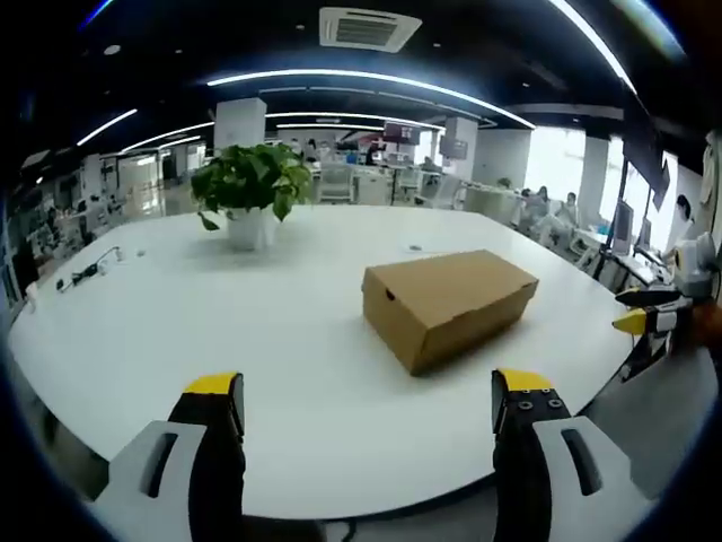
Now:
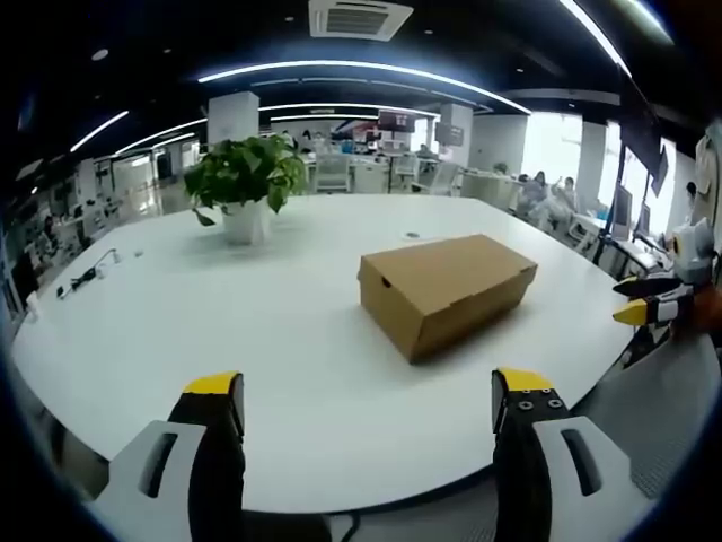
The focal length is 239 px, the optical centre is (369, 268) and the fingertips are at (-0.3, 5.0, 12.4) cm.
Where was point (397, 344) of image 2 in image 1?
[399, 356]
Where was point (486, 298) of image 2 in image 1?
[488, 313]
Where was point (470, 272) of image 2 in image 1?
[473, 287]
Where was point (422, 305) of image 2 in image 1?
[425, 318]
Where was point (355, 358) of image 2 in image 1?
[357, 368]
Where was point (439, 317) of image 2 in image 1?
[442, 331]
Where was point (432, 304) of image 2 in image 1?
[435, 318]
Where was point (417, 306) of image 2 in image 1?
[421, 319]
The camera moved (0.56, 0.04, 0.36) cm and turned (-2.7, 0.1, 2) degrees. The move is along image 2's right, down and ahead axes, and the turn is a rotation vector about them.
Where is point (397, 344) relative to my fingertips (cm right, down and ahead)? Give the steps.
In image 1: (399, 356)
Lens distortion: small
Without the rotation = (399, 356) rotated by (2.7, -0.1, -2) degrees = (401, 342)
Parallax in x = 401 − 397 = 4 px, too small to triangulate
Depth ≈ 31.8 cm
Right of the camera ≈ 3.9 cm
Down from the camera ≈ 10.5 cm
Offset = (right, down, depth) − fingertips = (3.9, 10.5, 31.8) − (-0.3, 5.0, 12.4) = (4.2, 5.5, 19.4) cm
Between the fingers? no
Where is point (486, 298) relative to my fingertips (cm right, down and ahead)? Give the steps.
In image 1: (488, 313)
Lens distortion: small
Without the rotation = (488, 313) rotated by (2.7, -0.1, -2) degrees = (488, 297)
Parallax in x = 488 − 486 = 2 px, too small to triangulate
Depth ≈ 30.8 cm
Right of the camera ≈ 16.6 cm
Down from the camera ≈ 4.2 cm
Offset = (right, down, depth) − fingertips = (16.6, 4.2, 30.8) − (-0.3, 5.0, 12.4) = (16.9, -0.8, 18.4) cm
Between the fingers? no
